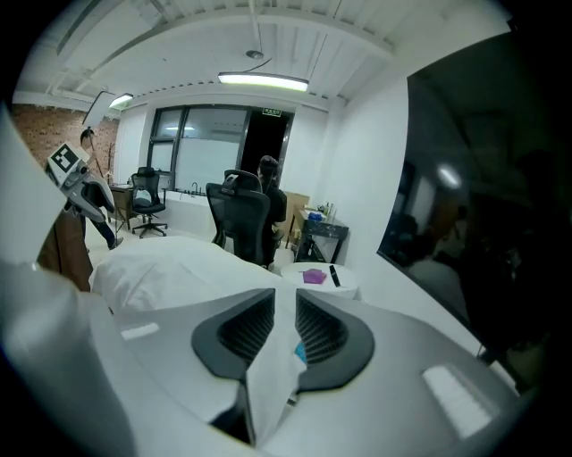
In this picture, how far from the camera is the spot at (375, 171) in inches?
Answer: 41.5 inches
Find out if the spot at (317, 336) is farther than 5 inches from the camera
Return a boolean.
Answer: false
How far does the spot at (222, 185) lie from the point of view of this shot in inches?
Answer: 29.4 inches
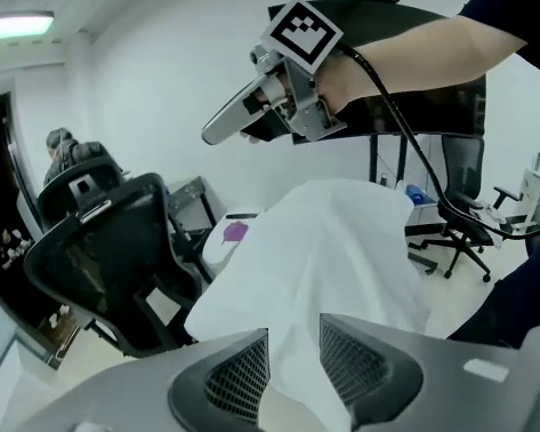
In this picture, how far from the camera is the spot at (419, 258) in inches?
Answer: 39.5 inches
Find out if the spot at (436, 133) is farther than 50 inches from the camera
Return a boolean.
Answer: false
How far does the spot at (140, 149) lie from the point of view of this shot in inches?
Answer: 58.5 inches
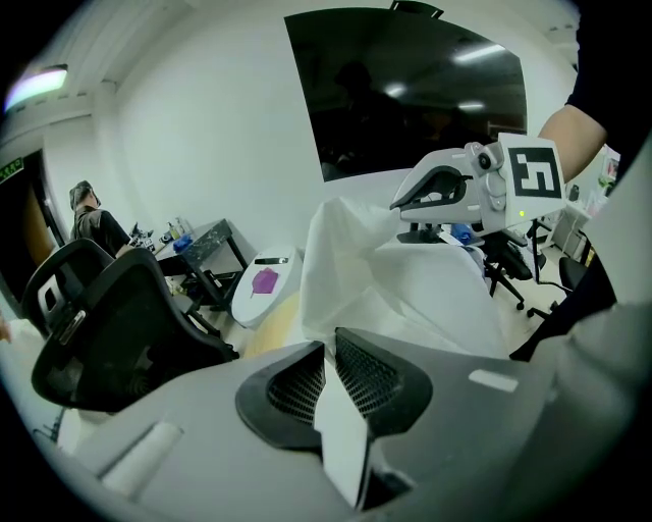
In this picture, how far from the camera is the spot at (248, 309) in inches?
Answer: 31.9 inches
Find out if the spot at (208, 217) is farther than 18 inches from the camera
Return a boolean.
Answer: true
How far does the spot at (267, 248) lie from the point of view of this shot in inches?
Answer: 50.3 inches
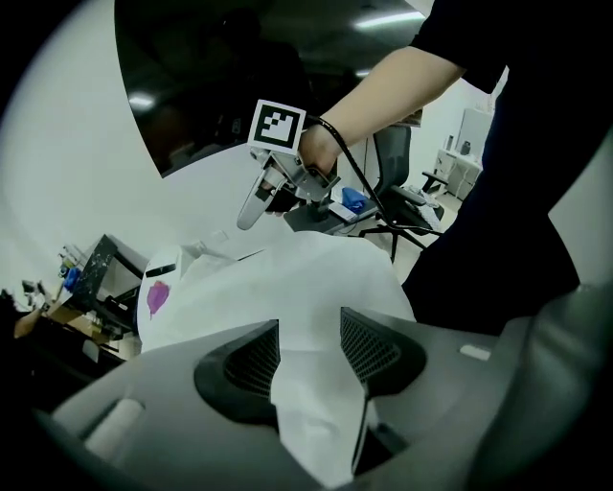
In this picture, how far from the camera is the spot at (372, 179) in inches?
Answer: 49.2 inches
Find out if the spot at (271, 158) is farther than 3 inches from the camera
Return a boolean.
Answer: true
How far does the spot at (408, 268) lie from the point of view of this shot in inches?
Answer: 43.7 inches
